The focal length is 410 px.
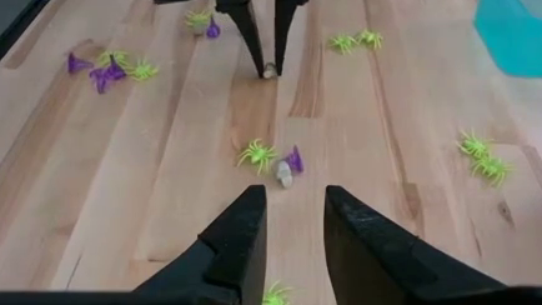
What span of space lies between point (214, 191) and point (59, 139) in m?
0.138

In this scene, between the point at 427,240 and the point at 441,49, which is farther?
the point at 441,49

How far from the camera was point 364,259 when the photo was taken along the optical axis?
7.8 cm

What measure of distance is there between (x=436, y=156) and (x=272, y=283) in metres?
0.170

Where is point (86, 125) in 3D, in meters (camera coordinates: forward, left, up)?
(0.337, 0.154, 0.023)

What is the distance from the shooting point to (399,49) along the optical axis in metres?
0.424

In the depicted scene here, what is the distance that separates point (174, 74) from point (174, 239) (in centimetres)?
17.5

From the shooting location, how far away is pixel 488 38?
0.427 meters

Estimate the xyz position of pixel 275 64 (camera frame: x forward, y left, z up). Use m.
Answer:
(0.376, -0.004, 0.082)

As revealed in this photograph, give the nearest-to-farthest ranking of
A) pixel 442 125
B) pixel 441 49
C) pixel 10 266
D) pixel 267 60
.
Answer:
pixel 10 266 → pixel 442 125 → pixel 267 60 → pixel 441 49

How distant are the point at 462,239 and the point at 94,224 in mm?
253

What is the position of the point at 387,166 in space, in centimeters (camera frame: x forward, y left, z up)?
(32.1, -9.1, -1.1)

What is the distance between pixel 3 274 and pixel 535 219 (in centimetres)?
36.1

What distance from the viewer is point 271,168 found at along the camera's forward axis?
315 millimetres

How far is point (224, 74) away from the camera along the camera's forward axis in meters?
0.387

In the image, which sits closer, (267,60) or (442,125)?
(442,125)

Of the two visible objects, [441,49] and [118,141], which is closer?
[118,141]

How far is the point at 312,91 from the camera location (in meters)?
0.376

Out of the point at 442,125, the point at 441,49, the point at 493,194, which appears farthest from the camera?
the point at 441,49

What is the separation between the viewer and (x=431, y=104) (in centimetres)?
37.0

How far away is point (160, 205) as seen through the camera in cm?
28.9

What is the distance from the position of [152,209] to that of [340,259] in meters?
0.220

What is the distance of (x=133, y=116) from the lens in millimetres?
346
